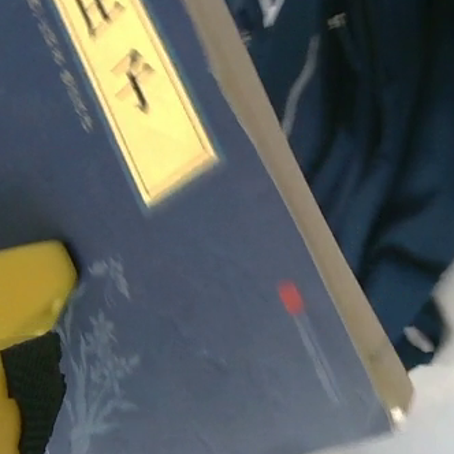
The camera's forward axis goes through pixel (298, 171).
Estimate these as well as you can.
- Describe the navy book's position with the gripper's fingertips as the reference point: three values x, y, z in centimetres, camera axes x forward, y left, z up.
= (5.2, 3.2, 1.5)
